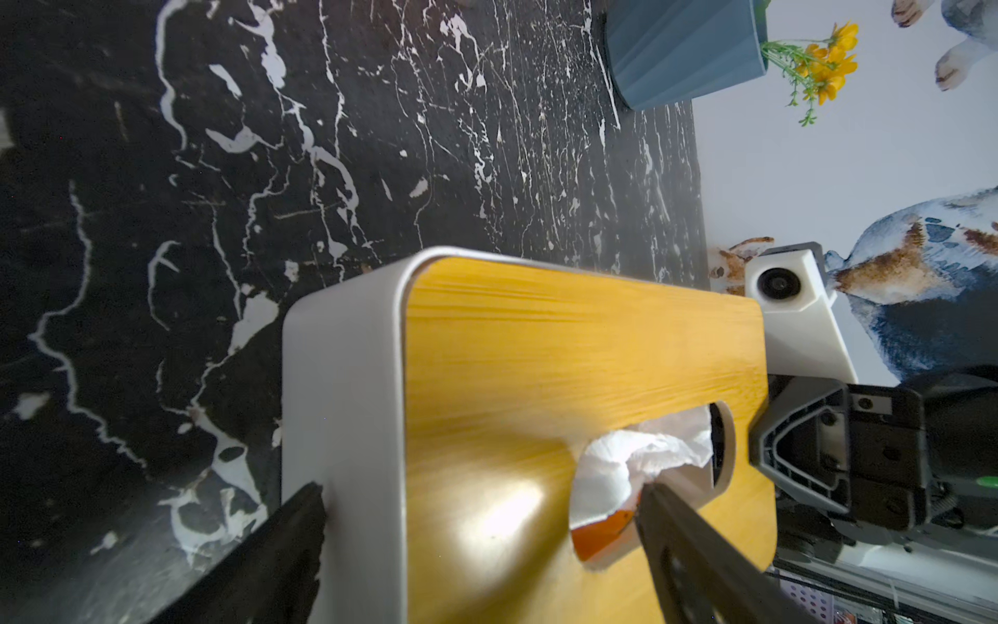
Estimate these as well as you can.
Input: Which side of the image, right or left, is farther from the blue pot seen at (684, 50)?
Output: left
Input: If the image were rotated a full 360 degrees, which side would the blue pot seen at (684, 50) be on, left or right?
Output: right
